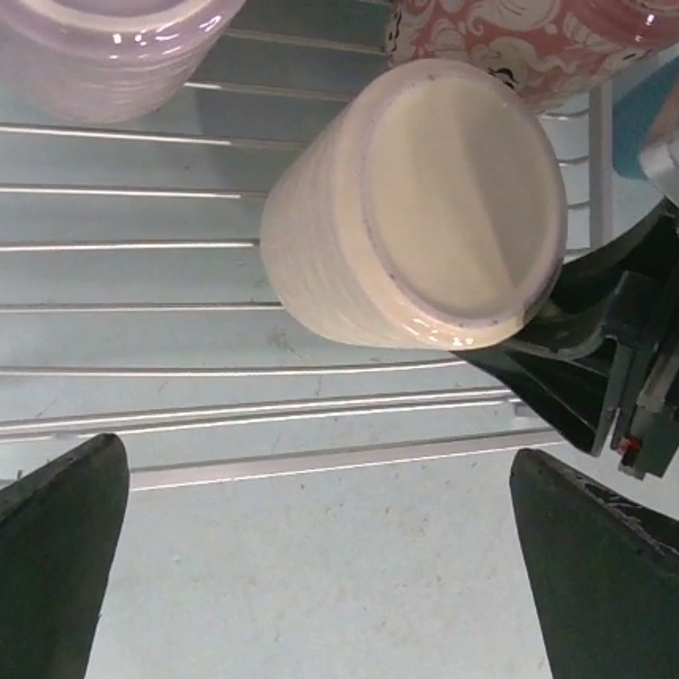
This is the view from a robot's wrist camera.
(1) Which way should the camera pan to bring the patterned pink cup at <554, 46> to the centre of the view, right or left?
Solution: right
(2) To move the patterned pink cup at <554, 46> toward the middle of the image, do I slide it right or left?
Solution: left
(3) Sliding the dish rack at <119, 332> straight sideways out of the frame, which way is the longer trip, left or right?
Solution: right
